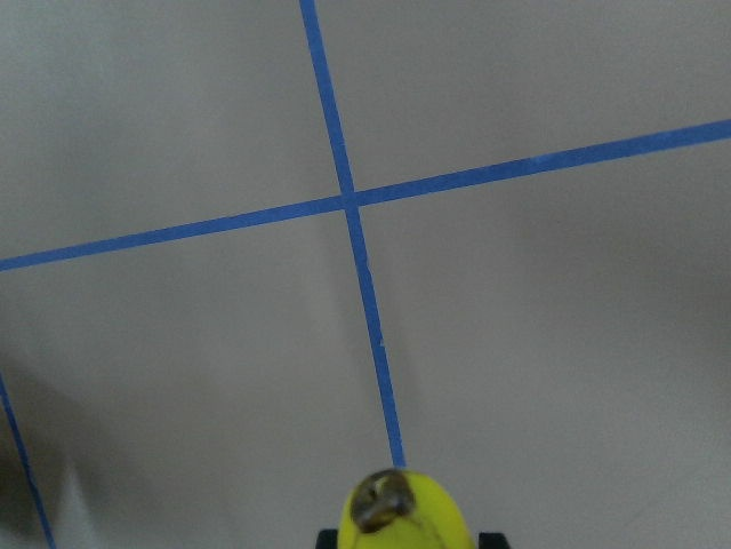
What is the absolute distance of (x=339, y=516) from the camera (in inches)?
16.71

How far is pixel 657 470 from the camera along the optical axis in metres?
0.337

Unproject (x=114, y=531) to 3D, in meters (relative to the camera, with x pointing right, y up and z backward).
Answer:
(-0.247, -0.254, -0.516)

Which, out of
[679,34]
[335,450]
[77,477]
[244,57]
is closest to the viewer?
[679,34]

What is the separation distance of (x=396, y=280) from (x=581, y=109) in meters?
0.157

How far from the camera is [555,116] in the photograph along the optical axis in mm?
312

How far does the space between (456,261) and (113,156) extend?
28.3 centimetres

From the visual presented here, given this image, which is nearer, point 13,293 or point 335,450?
point 335,450

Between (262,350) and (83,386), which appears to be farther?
(83,386)

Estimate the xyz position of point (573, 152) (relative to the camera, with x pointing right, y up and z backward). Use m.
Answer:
(0.124, 0.071, -0.313)

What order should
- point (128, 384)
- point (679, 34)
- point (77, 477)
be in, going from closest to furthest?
point (679, 34) → point (128, 384) → point (77, 477)

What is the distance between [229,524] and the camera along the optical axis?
0.465 m

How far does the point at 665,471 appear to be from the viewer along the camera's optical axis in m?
0.335

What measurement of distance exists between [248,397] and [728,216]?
0.353 meters

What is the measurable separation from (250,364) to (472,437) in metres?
0.179

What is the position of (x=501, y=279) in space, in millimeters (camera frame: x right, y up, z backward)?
(89, -4, -343)

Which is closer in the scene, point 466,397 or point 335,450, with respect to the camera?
point 466,397

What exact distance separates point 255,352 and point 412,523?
0.988 feet

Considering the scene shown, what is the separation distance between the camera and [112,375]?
472mm

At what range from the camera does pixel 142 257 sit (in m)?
0.433

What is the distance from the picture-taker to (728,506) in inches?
12.89

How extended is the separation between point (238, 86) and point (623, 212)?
0.268m

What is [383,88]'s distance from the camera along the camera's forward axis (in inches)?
13.43
